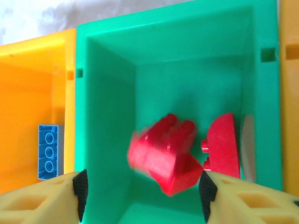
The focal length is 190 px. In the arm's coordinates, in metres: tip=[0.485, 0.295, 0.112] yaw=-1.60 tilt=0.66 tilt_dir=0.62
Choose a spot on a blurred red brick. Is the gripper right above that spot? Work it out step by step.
Blurred red brick: at (164, 157)
Going straight down, the gripper lands at: (167, 164)
Error right in the picture ≈ -0.002 m
Error up in the picture ≈ 0.004 m
Picture right, in the arm's axes = (cos(yaw), sin(yaw)) = (cos(-1.60), sin(-1.60)) = (-0.029, -1.000)
Picture up, in the arm's axes = (-sin(yaw), cos(yaw)) = (1.000, -0.029)
Move = error right × picture right + error up × picture up = -0.002 × (-0.029, -1.000) + 0.004 × (1.000, -0.029) = (0.004, 0.002) m
Target = tip + move = (0.485, 0.295) + (0.004, 0.002) = (0.489, 0.297) m
Length of the move = √(0.004² + 0.002²) = 0.004 m
Lined up (within 0.02 m)? 0.004 < 0.02, so yes
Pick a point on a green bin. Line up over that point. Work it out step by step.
Green bin: at (107, 86)
Going straight down, the gripper lands at: (167, 164)
Error right in the picture ≈ -0.050 m
Error up in the picture ≈ 0.057 m
Picture right, in the arm's axes = (cos(yaw), sin(yaw)) = (cos(-1.60), sin(-1.60)) = (-0.029, -1.000)
Picture up, in the arm's axes = (-sin(yaw), cos(yaw)) = (1.000, -0.029)
Move = error right × picture right + error up × picture up = -0.050 × (-0.029, -1.000) + 0.057 × (1.000, -0.029) = (0.058, 0.048) m
Target = tip + move = (0.485, 0.295) + (0.058, 0.048) = (0.543, 0.343) m
Length of the move = √(0.058² + 0.048²) = 0.075 m
Lined up before moving (within 0.02 m)? 0.075 ≥ 0.02, so no
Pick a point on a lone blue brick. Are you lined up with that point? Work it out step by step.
Lone blue brick: at (47, 152)
Going straight down, the gripper lands at: (167, 164)
Error right in the picture ≈ -0.154 m
Error up in the picture ≈ -0.006 m (measured parallel to the ground, though from here the point appears above the landing spot)
Picture right, in the arm's axes = (cos(yaw), sin(yaw)) = (cos(-1.60), sin(-1.60)) = (-0.029, -1.000)
Picture up, in the arm's axes = (-sin(yaw), cos(yaw)) = (1.000, -0.029)
Move = error right × picture right + error up × picture up = -0.154 × (-0.029, -1.000) + (-0.006) × (1.000, -0.029) = (-0.002, 0.154) m
Target = tip + move = (0.485, 0.295) + (-0.002, 0.154) = (0.483, 0.449) m
Length of the move = √((-0.002)² + 0.154²) = 0.154 m
Lined up (within 0.02 m)? 0.154 ≥ 0.02, so no
